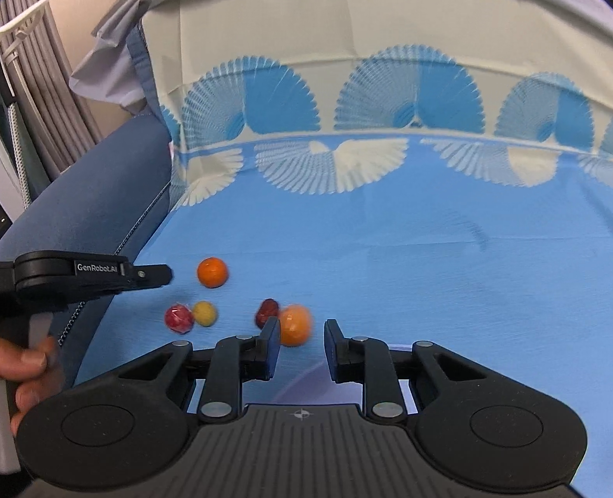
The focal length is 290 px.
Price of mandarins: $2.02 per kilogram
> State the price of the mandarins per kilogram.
The mandarins cost $2.02 per kilogram.
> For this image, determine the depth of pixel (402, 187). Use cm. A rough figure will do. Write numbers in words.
Thirty-nine centimetres
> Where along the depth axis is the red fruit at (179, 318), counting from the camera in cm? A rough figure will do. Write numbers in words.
Twenty-eight centimetres
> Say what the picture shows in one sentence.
A black gripper points at several small round fruits on a blue cloth with shell-like patterns, while a hand holds another device at the left.
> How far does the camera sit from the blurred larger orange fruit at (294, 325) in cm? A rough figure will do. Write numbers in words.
Twenty-five centimetres
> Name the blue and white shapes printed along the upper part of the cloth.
Fan or seashell shapes
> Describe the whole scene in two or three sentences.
A blue and cream cloth with fan-shaped patterns covers what looks like a sofa, and a few orange, red and yellowish fruits lie on it. A black gripper reaches in from the bottom, with a pale round object partly hidden behind it. At the left, a hand is near a black device marked Gennbot.
